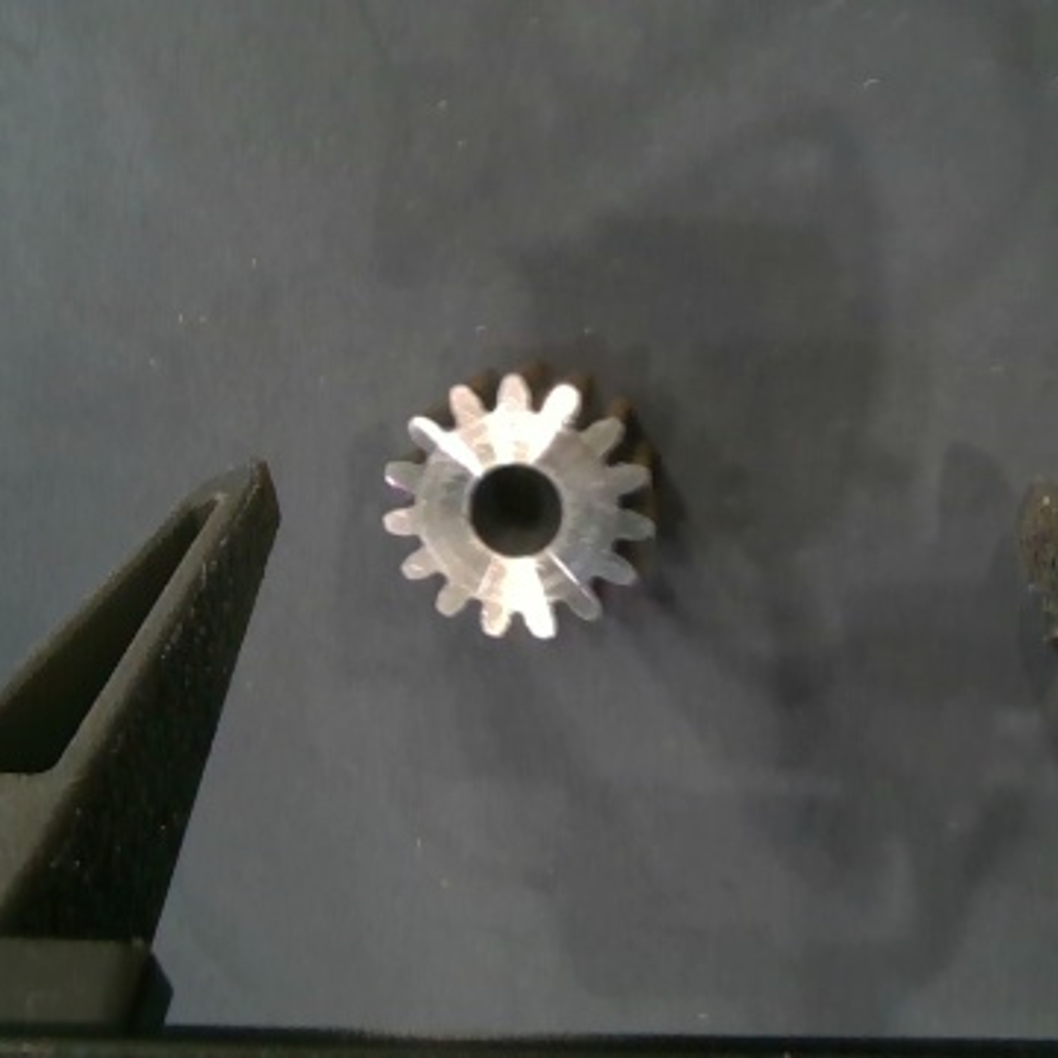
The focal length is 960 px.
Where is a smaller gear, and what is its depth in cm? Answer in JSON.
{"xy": [521, 506], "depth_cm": 15.3}
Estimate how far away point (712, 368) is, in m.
0.163
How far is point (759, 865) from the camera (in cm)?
18.7
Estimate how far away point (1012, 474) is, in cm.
16.3
